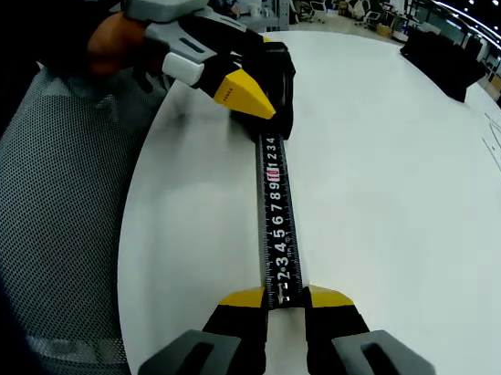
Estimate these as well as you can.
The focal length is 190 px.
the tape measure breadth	0.9 in
